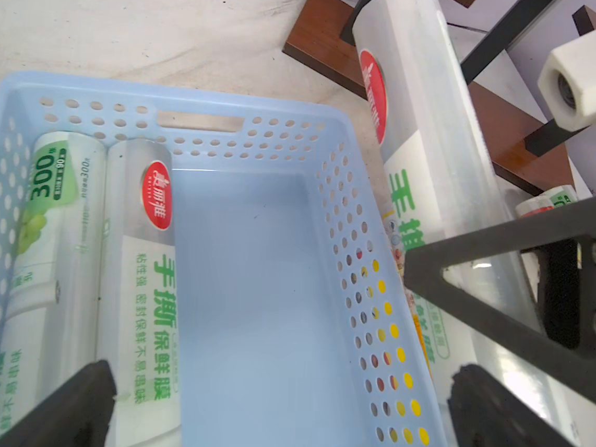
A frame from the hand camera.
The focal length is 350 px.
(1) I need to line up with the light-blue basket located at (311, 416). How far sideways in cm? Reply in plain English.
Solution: About 1.8 centimeters to the right.
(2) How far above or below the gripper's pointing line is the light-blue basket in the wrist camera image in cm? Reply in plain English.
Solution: Roughly 17.8 centimeters down.
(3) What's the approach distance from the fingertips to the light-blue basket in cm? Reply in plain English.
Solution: 10.0 centimeters ahead.
